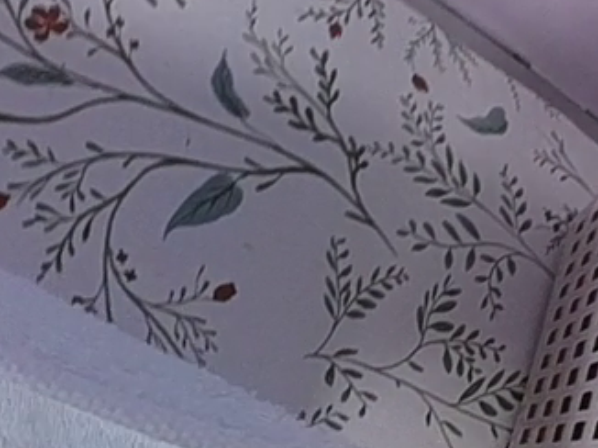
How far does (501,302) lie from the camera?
253mm

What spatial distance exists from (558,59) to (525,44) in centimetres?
2.0

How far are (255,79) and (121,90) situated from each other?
52 millimetres

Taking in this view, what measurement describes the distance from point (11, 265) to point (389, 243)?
0.139 m

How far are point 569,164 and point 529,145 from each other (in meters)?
0.027

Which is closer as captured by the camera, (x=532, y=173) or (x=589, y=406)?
(x=589, y=406)

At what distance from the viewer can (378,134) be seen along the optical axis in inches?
9.84

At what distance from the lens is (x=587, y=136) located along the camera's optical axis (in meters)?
0.295

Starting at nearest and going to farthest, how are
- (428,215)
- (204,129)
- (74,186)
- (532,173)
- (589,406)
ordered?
(589,406), (74,186), (204,129), (428,215), (532,173)

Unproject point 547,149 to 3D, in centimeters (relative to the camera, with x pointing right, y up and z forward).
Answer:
(11.9, 3.5, 28.2)

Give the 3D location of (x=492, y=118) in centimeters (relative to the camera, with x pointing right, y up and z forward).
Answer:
(8.8, 4.8, 27.4)

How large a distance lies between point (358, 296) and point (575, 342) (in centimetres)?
8.2

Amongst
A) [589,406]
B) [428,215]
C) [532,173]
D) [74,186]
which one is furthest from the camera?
[532,173]

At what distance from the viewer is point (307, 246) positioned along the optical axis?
0.229 meters

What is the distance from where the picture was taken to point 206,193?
220 millimetres

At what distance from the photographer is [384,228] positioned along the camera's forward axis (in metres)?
0.242

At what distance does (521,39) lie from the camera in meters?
0.290

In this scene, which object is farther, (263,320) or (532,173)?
(532,173)

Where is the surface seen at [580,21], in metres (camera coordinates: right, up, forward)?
(0.133, 0.096, 0.265)

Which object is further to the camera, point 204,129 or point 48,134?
point 204,129

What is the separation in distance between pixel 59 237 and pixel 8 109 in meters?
0.048

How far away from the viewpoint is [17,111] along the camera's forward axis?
0.201 m

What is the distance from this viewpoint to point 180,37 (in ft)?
0.750
